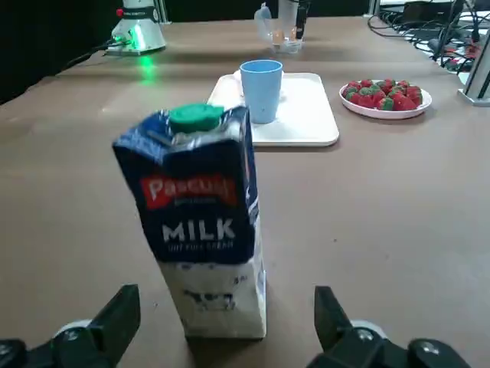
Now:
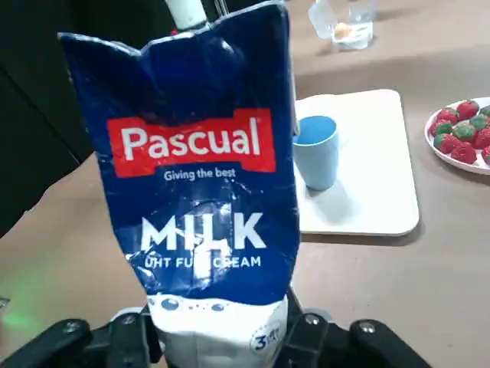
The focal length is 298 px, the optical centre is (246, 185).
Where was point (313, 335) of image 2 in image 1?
on the gripper
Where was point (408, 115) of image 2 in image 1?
[327, 89]
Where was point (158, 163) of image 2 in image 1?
moved
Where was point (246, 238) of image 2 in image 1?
moved
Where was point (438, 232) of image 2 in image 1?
[351, 144]
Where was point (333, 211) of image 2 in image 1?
[276, 133]
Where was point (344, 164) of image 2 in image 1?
[281, 110]
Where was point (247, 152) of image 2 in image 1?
moved
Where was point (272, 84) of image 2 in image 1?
moved
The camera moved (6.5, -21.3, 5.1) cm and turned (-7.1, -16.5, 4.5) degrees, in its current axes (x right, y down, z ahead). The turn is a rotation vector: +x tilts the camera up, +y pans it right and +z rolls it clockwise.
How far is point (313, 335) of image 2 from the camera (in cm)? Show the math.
Match in image 1: it moves with the camera, so can't triangulate
Depth ≈ 9.6 cm
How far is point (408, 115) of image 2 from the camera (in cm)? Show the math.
Match in image 1: (327, 89)
Lens distortion: small
Without the rotation = (327, 89) rotated by (7.1, 16.5, -4.5) degrees = (427, 19)
Shift in y = 19 − 115 = -96 px
Pixels from centre = 19 − 185 = -166 px
Depth = (focal length × move down − pixels from centre × move ahead) ÷ shift = (298 × (-21.3) − (-166) × 5.1) ÷ (-96) = (-6347.4 − (-846.6)) ÷ (-96) = -5500.8 ÷ (-96) = 57.3 cm
